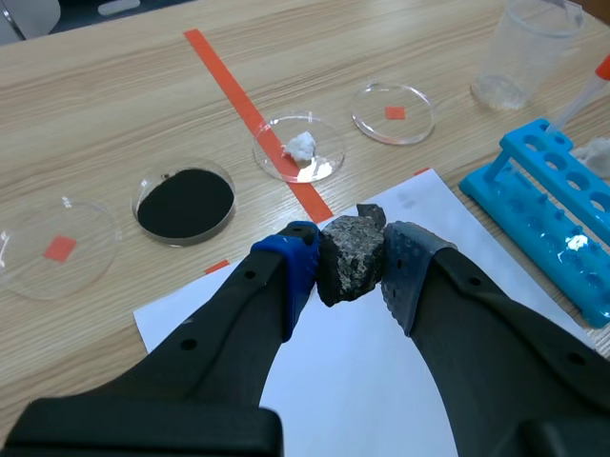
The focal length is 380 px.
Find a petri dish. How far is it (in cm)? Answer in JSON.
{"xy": [393, 113], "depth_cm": 39.5}
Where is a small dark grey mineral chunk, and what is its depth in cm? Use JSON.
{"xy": [350, 268], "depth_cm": 13.2}
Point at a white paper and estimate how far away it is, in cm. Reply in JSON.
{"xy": [350, 387], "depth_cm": 25.4}
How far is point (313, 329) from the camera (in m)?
0.272
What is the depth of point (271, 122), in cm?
37.6
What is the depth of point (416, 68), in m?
0.438
